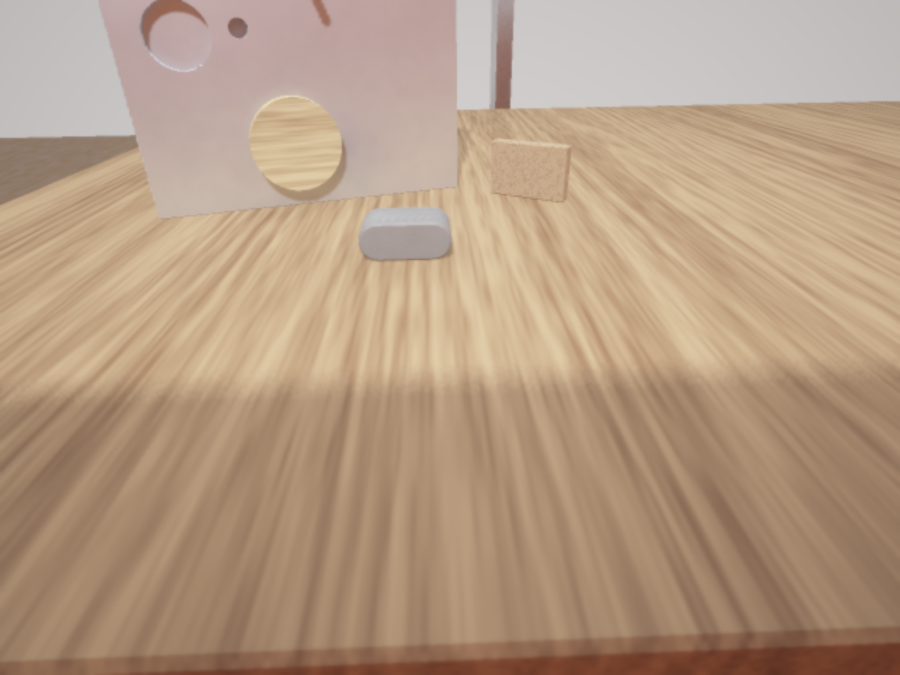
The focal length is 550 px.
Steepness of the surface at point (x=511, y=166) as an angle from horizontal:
90°
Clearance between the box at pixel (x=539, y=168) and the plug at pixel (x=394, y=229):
8.7 centimetres
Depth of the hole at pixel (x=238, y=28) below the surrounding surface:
1.7 centimetres
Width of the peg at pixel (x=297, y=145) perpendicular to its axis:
5.5 centimetres
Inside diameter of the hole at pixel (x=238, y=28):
1.0 centimetres
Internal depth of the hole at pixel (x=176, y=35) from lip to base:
0.7 centimetres
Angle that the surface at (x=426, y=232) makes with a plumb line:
1°
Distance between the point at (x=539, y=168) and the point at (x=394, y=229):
13.6 centimetres
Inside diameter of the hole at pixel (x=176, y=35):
3.5 centimetres
